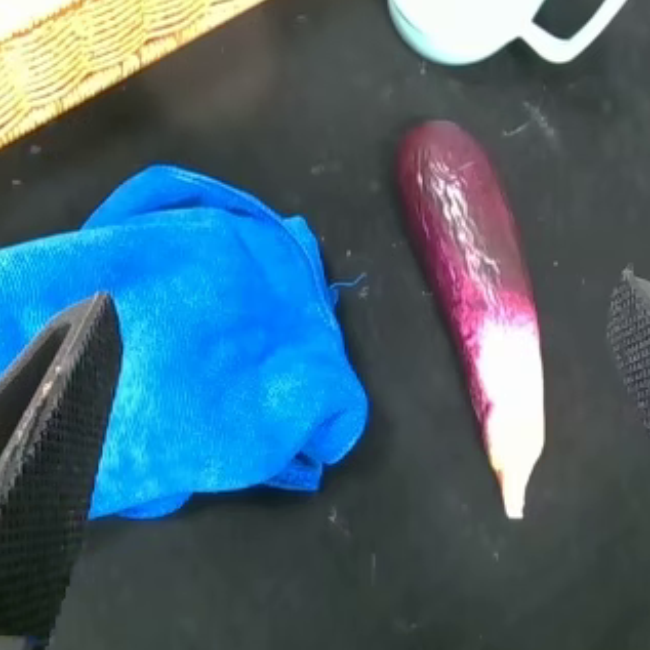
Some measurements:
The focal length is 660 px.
Prompt: A person stands in front of the camera, facing it. Which of their hands, left or right, is nearer to the eggplant?
1) left 2) right
Response: 1) left

Prompt: Suppose the picture is rotated 270 degrees clockwise. Is the eggplant then in the top or bottom half?
1) top 2) bottom
Response: 1) top

